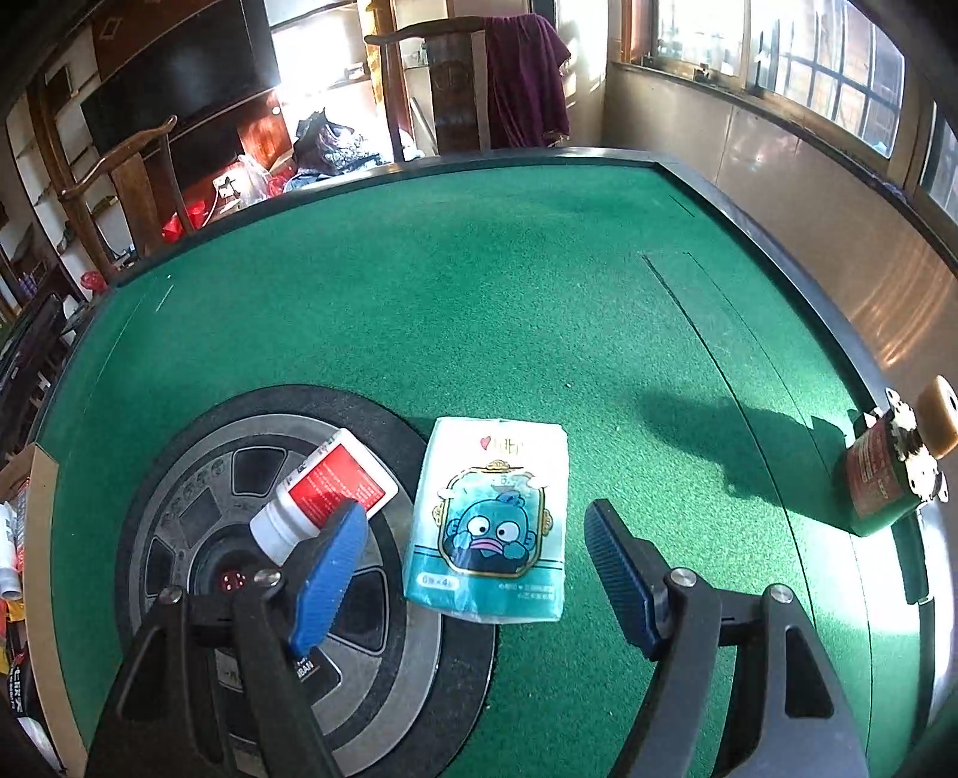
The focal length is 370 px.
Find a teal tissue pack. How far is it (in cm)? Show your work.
Location: (487, 541)
Edge pixels: (413, 517), (565, 524)
Apparent size = √((565 - 413)² + (524 - 517)²) = 152 px
Real size ≈ 5.5 cm
Depth = focal length · real size / apparent size = 370 · 5.5 / 152 = 13.4 cm
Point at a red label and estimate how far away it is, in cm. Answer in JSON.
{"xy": [337, 479], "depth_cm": 12.5}
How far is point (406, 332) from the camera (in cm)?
21.2
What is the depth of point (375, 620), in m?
0.12
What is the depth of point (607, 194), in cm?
30.6
